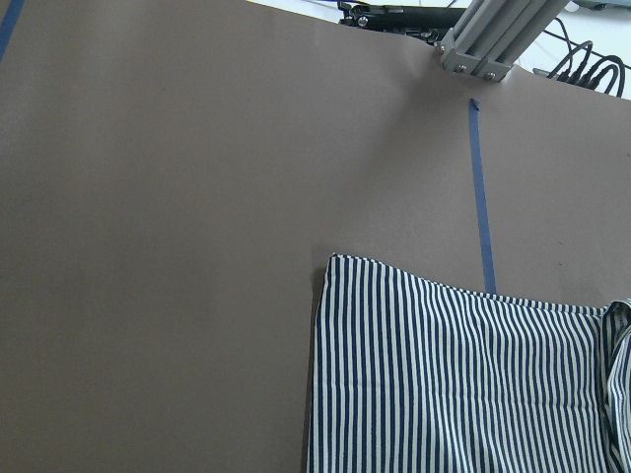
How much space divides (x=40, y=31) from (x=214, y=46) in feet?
0.43

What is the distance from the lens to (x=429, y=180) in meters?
0.40

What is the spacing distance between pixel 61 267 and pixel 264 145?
0.17m

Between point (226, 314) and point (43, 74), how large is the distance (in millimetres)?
227

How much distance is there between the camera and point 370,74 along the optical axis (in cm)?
42.6

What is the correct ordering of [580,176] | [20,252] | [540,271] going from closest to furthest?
[20,252] → [540,271] → [580,176]

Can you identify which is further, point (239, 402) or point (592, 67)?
point (592, 67)

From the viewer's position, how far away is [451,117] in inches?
17.06

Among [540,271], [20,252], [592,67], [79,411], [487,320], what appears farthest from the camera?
[592,67]

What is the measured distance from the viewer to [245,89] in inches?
15.11

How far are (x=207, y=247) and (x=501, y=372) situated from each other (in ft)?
0.78

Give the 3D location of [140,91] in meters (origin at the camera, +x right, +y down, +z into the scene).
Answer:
(-0.137, -0.115, 0.357)

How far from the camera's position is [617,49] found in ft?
2.32

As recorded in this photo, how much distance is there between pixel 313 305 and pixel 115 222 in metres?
0.15

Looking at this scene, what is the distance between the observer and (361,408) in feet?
1.02

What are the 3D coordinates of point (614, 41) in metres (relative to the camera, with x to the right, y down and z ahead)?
(0.469, -0.310, 0.715)

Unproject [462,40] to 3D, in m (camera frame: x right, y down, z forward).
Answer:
(0.135, -0.182, 0.421)

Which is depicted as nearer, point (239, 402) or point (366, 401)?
point (239, 402)

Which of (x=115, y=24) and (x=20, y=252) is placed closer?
(x=20, y=252)

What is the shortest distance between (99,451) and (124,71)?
0.27 metres

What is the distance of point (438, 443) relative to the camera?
313mm

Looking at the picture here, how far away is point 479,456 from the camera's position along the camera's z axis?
0.32 meters

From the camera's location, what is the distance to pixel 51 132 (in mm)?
326
